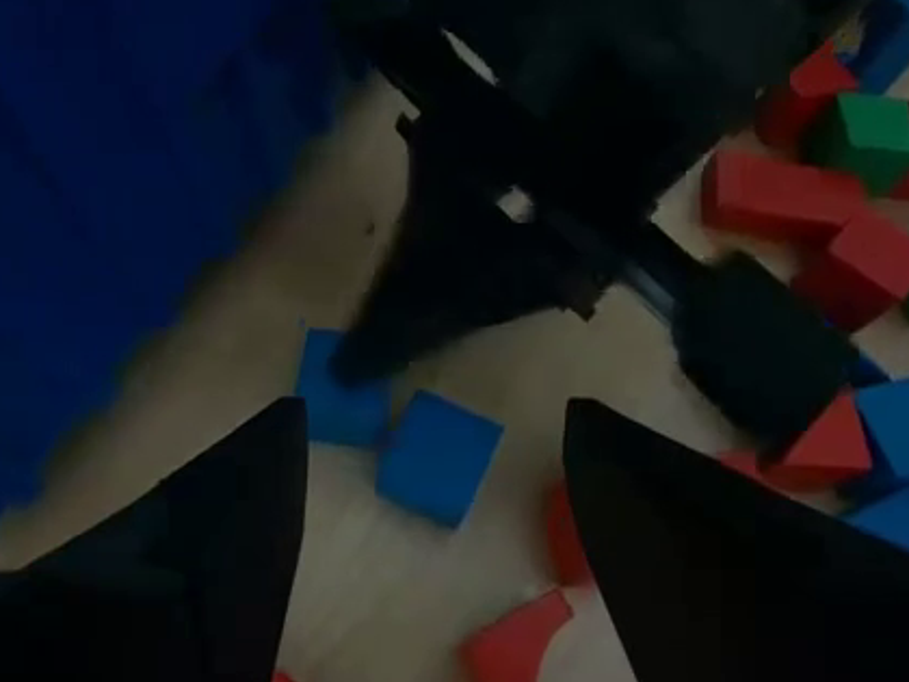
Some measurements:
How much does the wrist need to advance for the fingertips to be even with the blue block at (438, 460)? roughly 0.093 meters
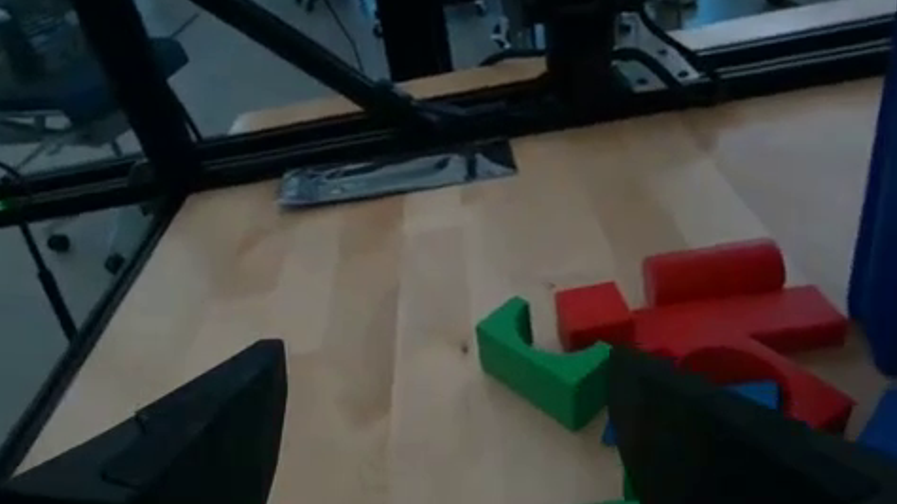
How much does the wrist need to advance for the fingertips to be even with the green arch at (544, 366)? roughly 0.140 meters
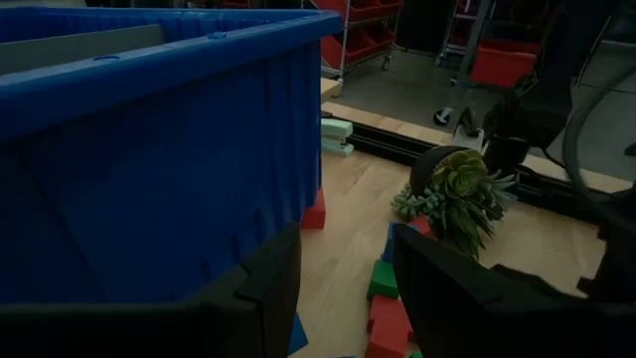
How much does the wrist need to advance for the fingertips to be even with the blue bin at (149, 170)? roughly 0.054 meters
